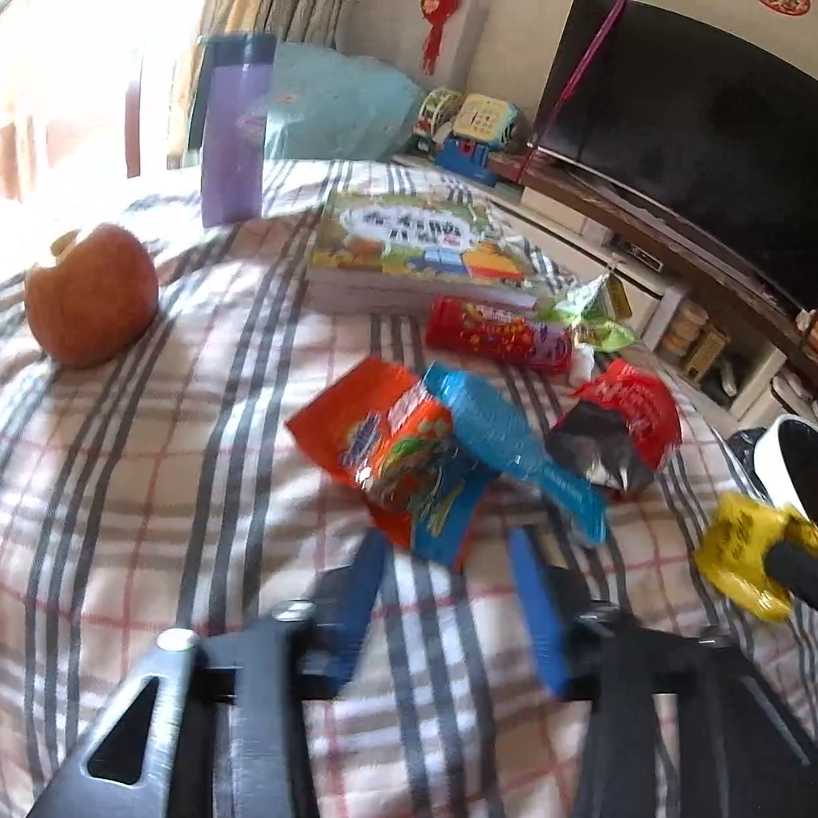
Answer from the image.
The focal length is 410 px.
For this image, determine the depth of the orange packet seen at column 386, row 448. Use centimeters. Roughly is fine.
Around 14 cm

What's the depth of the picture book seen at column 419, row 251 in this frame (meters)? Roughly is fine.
Around 0.28 m

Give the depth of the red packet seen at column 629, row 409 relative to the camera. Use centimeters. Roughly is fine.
Around 17 cm

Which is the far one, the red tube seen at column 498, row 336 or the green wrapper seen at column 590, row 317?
The green wrapper

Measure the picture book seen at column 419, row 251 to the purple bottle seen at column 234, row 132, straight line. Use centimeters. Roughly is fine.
Around 20 cm

